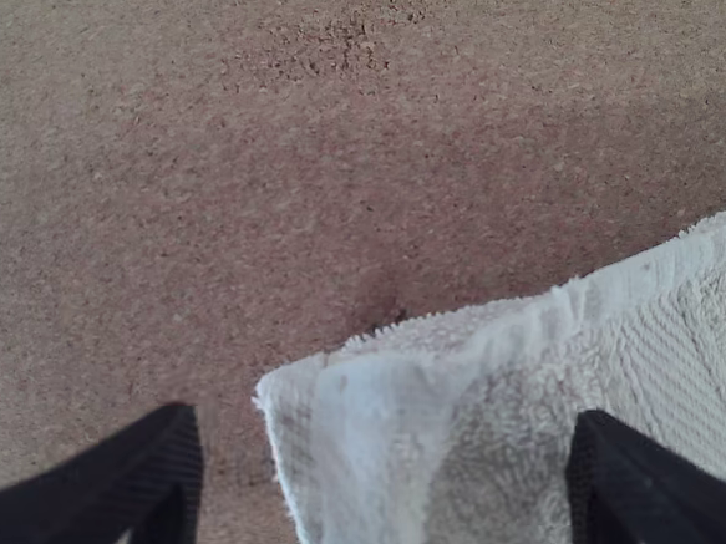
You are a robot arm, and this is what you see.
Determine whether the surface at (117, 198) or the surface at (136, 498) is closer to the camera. surface at (136, 498)
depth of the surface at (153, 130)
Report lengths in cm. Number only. 15.0
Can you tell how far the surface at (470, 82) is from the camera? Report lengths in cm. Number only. 15.1
